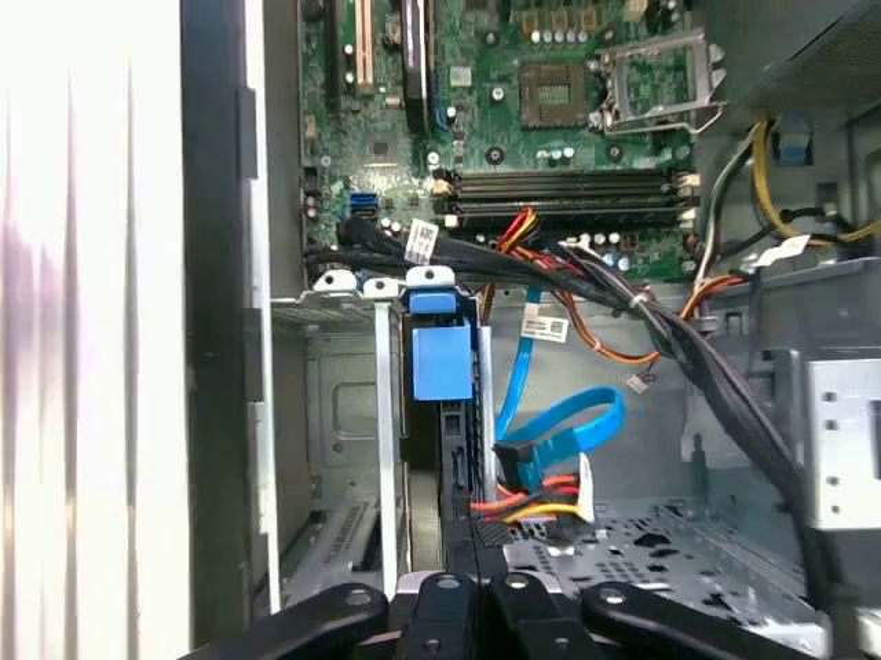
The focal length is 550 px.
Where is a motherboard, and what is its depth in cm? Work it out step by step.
Location: (457, 113)
Opposite edges: (303, 140), (691, 140)
Size in pixels = 691 − 303 = 388 px
Real size ≈ 24.2 cm
Distance from the camera = focal length × real size ÷ size in pixels = 550 × 24.2 ÷ 388 = 34.3 cm
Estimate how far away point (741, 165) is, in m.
0.332
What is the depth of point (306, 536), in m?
0.315
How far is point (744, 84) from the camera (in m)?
0.298
